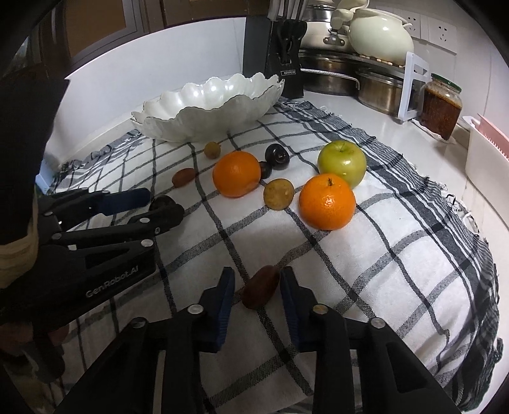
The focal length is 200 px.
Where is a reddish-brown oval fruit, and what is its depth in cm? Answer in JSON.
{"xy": [260, 287], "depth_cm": 11.5}
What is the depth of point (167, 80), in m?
0.370
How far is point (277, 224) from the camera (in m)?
0.163
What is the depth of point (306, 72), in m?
0.367
